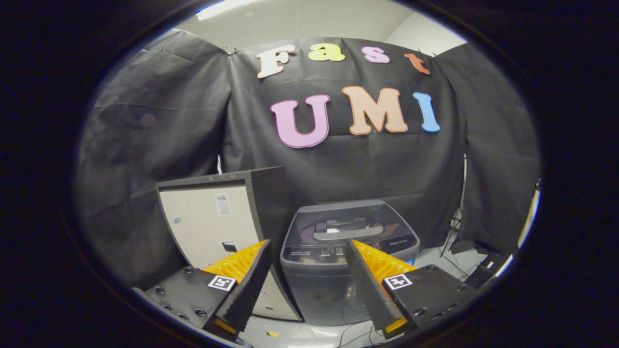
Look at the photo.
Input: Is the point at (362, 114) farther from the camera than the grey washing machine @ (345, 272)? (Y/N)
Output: Y.
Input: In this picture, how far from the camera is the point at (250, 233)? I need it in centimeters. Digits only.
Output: 30.6
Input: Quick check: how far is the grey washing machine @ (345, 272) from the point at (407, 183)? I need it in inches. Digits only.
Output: 26.2
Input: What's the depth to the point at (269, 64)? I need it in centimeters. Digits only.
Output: 65.5
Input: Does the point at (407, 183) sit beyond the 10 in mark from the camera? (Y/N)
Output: Y.
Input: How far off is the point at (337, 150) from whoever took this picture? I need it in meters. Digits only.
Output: 0.734
